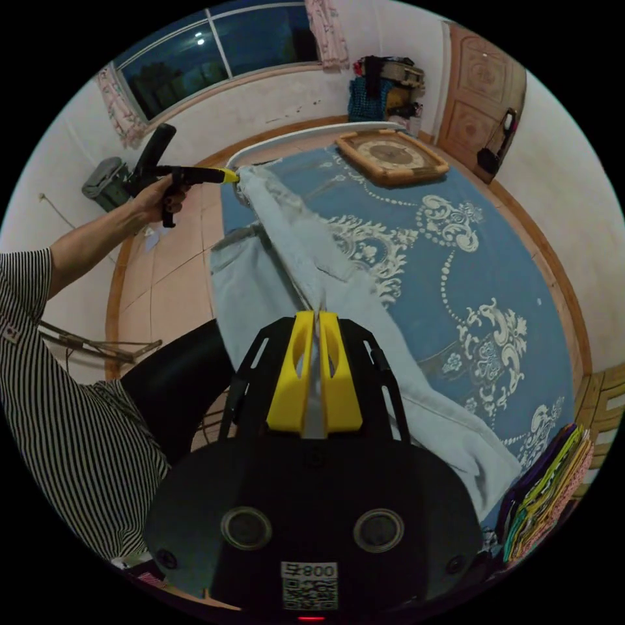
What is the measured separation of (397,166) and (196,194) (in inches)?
96.48

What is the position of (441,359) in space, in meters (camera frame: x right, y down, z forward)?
(0.307, 0.098, 0.365)

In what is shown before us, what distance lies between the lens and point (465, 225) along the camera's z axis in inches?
18.15

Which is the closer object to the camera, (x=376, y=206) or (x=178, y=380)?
(x=178, y=380)

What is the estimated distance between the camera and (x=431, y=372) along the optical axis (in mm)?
360

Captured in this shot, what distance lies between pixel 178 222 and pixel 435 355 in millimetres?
2588

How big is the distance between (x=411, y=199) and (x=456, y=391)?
2.063ft

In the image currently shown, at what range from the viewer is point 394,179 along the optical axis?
503 millimetres

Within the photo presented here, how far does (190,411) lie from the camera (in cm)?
35.2

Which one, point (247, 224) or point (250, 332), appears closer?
point (250, 332)

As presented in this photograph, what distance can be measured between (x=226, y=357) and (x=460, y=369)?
0.576m

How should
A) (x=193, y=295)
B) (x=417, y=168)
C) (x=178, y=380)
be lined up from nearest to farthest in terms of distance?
(x=178, y=380) → (x=417, y=168) → (x=193, y=295)

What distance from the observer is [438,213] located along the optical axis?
0.488 metres

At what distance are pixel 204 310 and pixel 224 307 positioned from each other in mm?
974

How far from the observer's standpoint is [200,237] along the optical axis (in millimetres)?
1440

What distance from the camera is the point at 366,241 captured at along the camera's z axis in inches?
19.08

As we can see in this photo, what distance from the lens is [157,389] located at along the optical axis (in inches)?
11.87

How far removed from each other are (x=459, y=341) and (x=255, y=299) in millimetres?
523

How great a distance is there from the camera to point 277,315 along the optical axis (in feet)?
1.347

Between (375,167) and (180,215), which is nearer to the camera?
(375,167)

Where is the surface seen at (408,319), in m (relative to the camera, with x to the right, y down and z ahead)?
(0.231, 0.004, 0.407)

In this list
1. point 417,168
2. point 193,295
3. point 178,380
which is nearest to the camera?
point 178,380

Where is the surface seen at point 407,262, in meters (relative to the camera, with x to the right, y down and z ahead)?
(0.262, -0.152, 0.451)
